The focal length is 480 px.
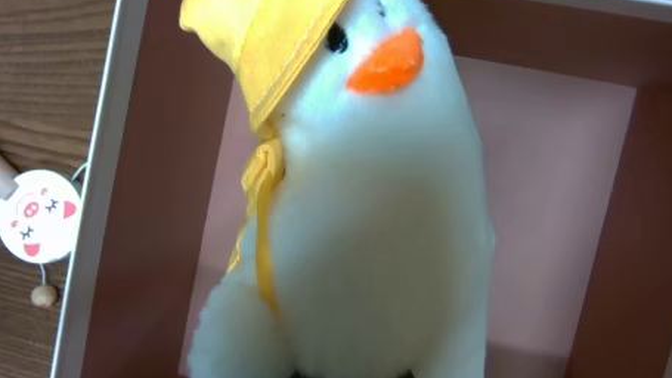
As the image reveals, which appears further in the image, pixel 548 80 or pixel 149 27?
pixel 548 80

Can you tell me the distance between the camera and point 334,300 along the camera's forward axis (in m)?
0.083

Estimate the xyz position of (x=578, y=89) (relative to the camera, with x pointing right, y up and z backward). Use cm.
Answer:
(10.9, 4.5, -21.3)

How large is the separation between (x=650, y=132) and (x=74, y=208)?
27.4 cm

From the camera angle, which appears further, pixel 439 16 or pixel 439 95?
pixel 439 16

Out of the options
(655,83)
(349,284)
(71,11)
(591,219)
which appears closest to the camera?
(349,284)

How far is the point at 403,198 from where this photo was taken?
8.8 centimetres

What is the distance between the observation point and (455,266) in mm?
90

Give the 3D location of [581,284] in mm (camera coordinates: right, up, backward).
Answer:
(112, -43, -214)

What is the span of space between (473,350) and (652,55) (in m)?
0.129

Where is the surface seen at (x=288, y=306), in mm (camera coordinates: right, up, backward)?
(-8, -21, -84)

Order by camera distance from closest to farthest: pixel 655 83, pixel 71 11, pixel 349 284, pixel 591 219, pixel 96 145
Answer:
1. pixel 349 284
2. pixel 96 145
3. pixel 655 83
4. pixel 591 219
5. pixel 71 11

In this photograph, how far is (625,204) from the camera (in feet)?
0.630

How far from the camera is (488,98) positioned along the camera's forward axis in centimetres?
22.0

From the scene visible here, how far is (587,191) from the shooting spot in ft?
0.697

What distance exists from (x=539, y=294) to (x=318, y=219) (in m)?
0.169

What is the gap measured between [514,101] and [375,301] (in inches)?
6.53

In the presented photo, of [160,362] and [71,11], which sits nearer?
[160,362]

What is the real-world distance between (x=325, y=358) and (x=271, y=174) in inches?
1.39

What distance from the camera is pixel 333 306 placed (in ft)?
0.270

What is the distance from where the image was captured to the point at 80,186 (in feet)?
0.858

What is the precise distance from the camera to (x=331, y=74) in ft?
0.297

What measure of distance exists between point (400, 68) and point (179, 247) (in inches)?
6.67
